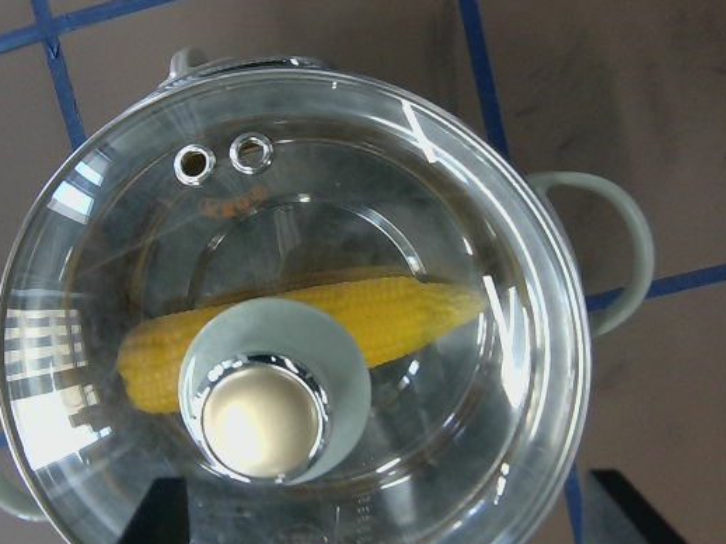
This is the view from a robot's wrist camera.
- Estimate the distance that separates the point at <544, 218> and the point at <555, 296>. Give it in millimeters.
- It comes to 33 millimeters.
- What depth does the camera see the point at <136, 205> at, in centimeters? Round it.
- 28 centimeters or so.
